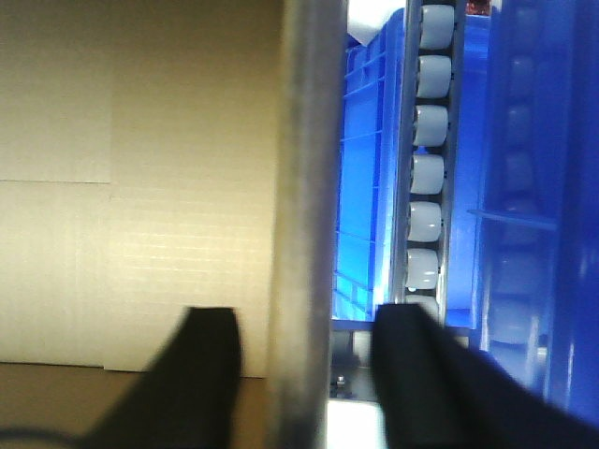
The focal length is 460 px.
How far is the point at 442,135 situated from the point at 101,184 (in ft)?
0.807

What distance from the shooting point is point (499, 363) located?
0.269m

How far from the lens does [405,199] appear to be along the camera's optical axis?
1.156 feet

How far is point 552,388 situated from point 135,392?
172 mm

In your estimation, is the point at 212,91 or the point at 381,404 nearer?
the point at 381,404

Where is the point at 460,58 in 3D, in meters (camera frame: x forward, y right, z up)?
(0.342, 0.119, 0.111)

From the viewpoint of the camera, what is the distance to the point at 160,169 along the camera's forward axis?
0.998ft

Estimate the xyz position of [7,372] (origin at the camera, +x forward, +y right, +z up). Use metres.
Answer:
(0.308, -0.194, -0.110)

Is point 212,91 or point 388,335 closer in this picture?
point 388,335

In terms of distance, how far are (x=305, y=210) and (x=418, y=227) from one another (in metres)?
0.284

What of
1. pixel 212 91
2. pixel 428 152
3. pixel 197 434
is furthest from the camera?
pixel 428 152

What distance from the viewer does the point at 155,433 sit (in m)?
0.068

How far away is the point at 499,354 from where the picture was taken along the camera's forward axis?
270mm

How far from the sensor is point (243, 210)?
30.3 cm

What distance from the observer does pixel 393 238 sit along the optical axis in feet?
1.153

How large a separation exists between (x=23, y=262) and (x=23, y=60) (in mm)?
135

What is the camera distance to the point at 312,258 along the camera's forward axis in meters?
0.080

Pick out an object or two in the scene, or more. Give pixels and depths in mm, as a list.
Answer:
- box (140,186): 305 mm
